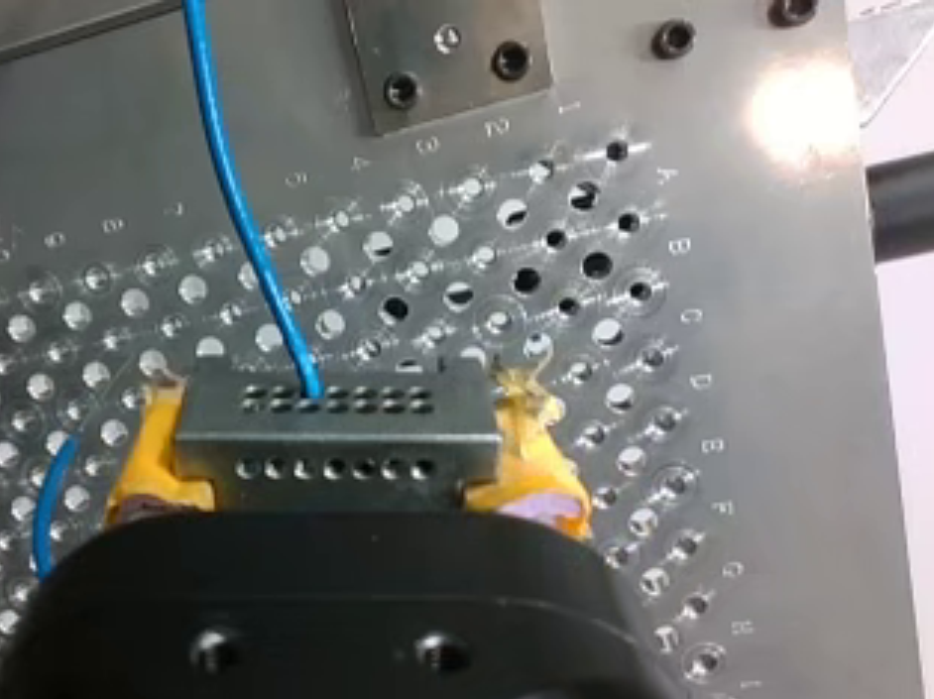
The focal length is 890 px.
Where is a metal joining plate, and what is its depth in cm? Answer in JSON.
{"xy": [453, 52], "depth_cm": 26.0}
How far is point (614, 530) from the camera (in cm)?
29.2
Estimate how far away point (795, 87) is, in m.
0.254
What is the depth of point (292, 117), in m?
0.276
